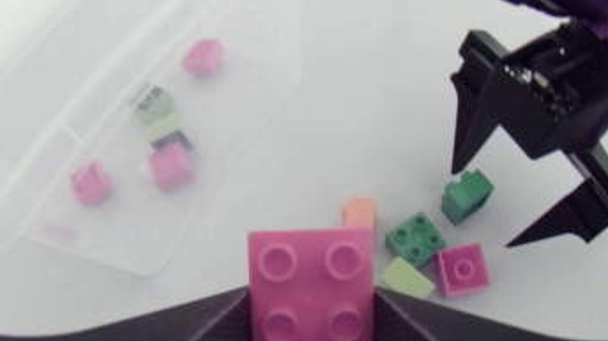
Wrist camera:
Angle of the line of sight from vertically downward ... 30 deg
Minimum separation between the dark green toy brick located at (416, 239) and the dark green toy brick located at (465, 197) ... 1.6 cm
